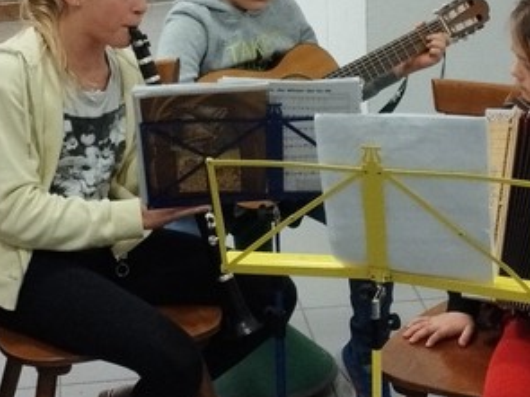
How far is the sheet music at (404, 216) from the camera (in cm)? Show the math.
Edge pixels: (325, 202), (492, 202)
Actual span ≈ 22.8 cm
Span in pixels = 492 − 325 = 167 px
Focal length ≈ 1510 px
Depth = focal length × actual span ÷ span in pixels = 1510 × 22.8 ÷ 167 = 206.2 cm
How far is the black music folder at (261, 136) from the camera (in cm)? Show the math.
Edge pixels: (135, 120), (360, 111)
Actual span ≈ 34.9 cm
Span in pixels = √((360 − 135)² + (120 − 111)²) = 225 px
Depth = focal length × actual span ÷ span in pixels = 1510 × 34.9 ÷ 225 = 234.2 cm
